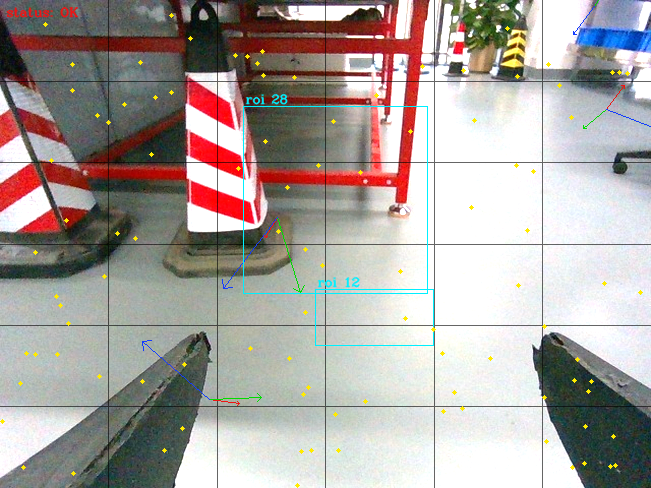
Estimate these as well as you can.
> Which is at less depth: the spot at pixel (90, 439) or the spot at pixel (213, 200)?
spot at pixel (90, 439)
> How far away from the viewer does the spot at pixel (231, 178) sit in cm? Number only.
110.9
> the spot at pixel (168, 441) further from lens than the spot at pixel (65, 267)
no
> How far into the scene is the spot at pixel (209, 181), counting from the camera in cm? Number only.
110.7
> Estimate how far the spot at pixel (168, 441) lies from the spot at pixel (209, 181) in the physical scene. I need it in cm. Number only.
109.1
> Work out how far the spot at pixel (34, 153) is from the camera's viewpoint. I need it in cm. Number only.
106.9
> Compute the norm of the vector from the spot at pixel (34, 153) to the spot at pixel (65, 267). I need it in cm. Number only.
31.3
